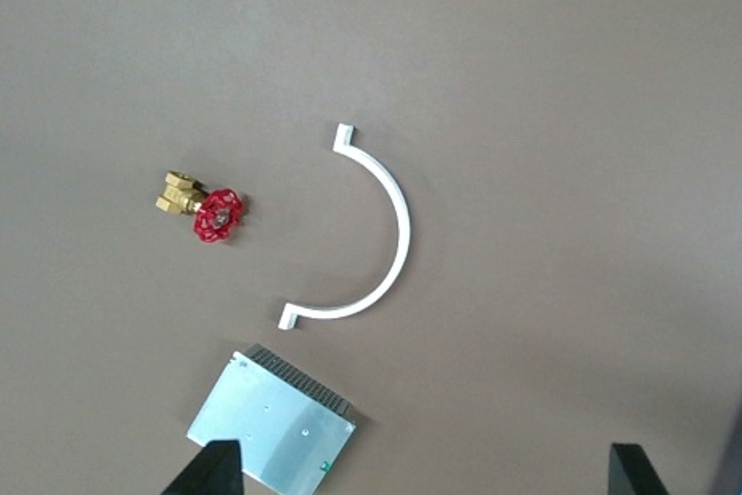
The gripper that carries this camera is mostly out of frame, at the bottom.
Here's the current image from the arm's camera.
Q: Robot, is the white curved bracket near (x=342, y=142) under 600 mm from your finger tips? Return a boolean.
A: true
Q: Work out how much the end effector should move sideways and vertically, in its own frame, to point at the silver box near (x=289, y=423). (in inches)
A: 6.0 in to the left, 5.5 in down
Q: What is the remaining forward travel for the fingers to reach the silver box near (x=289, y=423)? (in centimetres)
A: 39.7 cm
